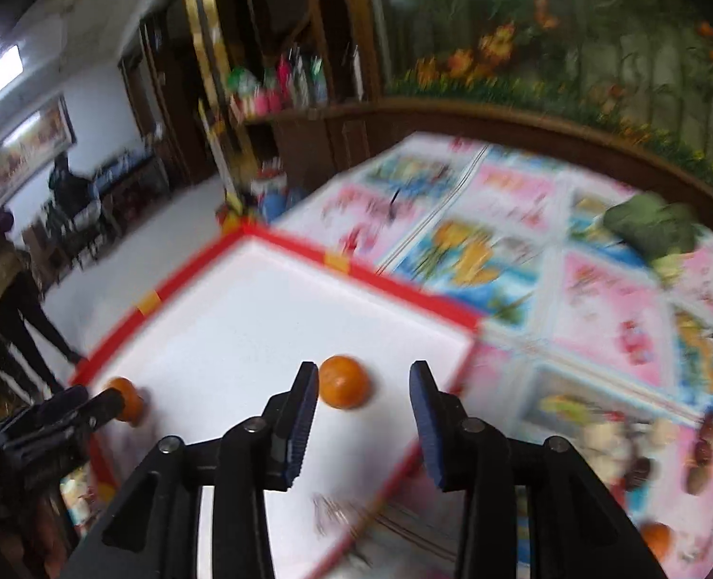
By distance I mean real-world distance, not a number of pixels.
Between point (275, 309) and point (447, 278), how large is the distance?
0.146 m

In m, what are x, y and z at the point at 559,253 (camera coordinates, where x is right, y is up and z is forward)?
(0.206, 0.038, 0.245)

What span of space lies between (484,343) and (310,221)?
0.768ft

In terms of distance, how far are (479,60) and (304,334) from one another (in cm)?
118.8

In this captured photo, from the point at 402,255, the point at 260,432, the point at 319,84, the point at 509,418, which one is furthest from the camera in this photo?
the point at 319,84

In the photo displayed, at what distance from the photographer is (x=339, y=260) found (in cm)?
23.4

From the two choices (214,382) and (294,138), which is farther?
(294,138)

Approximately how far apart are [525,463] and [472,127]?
1195 millimetres

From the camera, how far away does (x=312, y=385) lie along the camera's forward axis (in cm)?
10.4

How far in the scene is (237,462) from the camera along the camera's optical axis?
0.060m

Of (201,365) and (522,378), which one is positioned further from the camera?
(201,365)

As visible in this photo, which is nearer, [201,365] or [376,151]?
[201,365]

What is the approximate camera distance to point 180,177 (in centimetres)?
306.5

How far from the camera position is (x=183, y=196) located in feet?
9.624

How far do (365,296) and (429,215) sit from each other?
0.486 feet

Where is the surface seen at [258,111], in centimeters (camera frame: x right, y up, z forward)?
(-58.2, 104.9, 143.8)

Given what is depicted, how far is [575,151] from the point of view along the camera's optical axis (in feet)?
2.440

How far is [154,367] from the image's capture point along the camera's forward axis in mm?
202

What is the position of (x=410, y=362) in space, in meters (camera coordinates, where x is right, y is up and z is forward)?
(0.035, -0.047, 0.185)

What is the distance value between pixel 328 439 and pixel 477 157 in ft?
1.428

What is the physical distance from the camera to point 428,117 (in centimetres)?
104.3

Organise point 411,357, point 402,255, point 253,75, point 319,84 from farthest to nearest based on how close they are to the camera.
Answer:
1. point 253,75
2. point 319,84
3. point 402,255
4. point 411,357

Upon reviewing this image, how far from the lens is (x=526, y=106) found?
81.6cm
